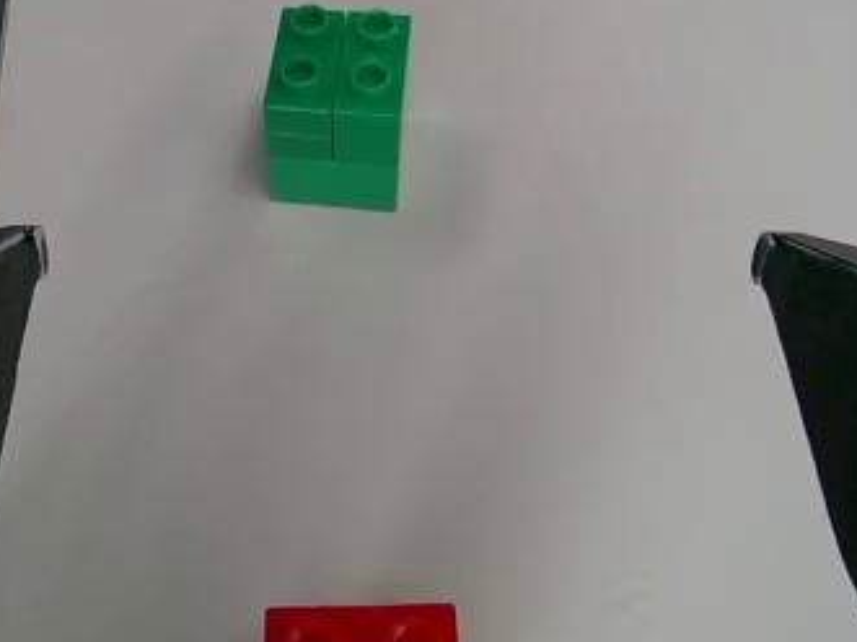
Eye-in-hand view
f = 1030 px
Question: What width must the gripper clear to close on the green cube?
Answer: 1.2 in

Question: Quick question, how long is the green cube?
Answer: 1.8 in

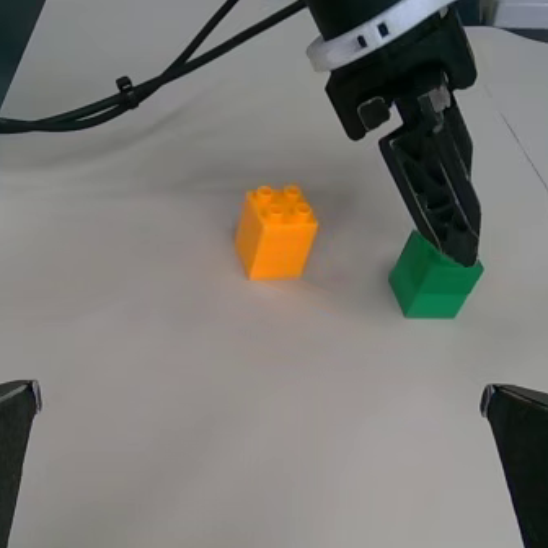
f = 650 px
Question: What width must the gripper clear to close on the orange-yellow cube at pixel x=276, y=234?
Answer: 1.7 in

